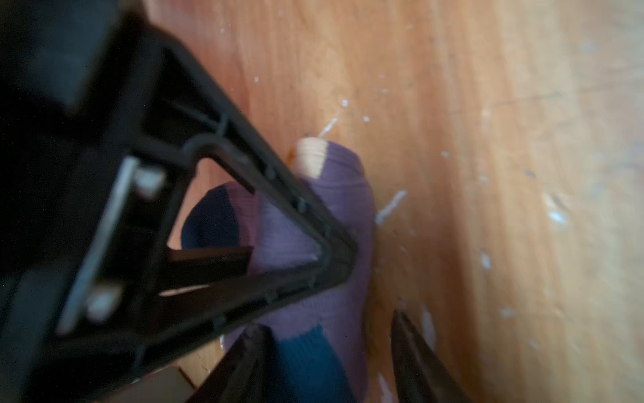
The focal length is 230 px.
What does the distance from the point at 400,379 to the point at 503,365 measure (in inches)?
1.33

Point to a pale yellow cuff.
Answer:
(312, 155)

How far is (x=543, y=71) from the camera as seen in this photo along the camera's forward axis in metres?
0.063

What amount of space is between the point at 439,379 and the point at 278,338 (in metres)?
0.052

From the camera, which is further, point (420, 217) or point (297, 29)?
point (297, 29)

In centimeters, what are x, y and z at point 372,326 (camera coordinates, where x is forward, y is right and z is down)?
(10.5, 2.1, 5.8)

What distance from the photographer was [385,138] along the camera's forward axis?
9.6cm

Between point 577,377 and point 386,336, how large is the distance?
0.194 ft

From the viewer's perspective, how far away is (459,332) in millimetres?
81

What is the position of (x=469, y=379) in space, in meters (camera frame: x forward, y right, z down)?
(0.080, 0.050, 0.062)

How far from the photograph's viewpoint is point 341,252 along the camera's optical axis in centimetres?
8.1

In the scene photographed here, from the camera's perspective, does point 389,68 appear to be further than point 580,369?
Yes

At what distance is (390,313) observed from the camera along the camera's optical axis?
0.325 feet

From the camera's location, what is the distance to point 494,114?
0.071 metres

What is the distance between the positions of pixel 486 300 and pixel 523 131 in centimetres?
5.1

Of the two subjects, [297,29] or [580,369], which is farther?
[297,29]

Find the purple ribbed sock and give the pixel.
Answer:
(334, 209)

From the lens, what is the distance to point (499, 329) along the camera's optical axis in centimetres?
7.3

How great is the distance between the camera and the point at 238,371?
0.213ft
